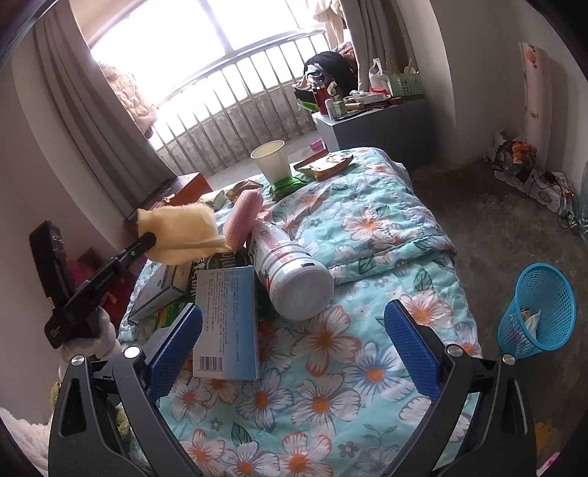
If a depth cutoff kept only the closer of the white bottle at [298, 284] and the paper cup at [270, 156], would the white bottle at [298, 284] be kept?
yes
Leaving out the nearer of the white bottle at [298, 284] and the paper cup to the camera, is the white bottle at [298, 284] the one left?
no
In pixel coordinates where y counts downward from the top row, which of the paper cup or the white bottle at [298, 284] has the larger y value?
the white bottle
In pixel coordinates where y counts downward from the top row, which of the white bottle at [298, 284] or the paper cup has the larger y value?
the white bottle
